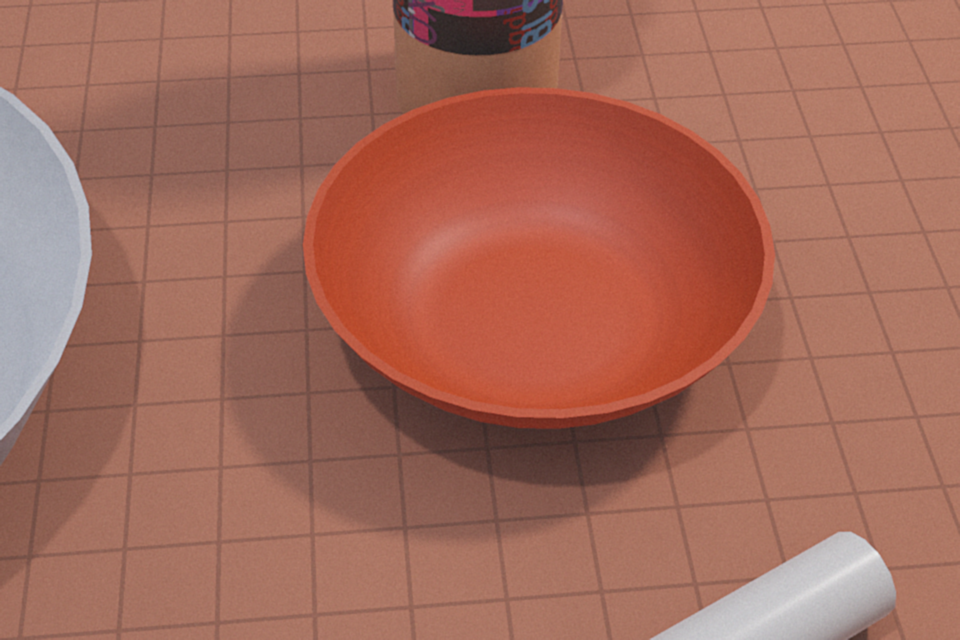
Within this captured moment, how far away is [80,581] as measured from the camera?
416 millimetres

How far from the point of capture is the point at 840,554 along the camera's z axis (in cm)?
39.4

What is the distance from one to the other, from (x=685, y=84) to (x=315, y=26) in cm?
14.6

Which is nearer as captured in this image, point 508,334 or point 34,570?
point 34,570

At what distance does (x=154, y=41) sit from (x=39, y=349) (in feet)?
0.58

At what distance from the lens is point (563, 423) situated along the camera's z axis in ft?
1.36

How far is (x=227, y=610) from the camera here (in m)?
0.41

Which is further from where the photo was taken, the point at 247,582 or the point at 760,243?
the point at 760,243

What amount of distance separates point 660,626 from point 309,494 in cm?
10.7

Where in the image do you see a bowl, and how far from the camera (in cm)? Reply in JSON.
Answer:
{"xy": [538, 256], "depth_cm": 49.8}

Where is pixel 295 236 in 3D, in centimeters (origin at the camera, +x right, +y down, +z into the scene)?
(-6.2, -2.8, 50.9)

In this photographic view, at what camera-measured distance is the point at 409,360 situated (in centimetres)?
45.8

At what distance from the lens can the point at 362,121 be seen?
21.67 inches

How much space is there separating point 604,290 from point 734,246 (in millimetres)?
45

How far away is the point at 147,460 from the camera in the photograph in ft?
1.46

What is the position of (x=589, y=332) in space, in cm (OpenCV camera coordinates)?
(3.5, 0.4, 47.5)

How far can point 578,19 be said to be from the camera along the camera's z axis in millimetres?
594

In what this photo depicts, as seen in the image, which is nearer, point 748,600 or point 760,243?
point 748,600
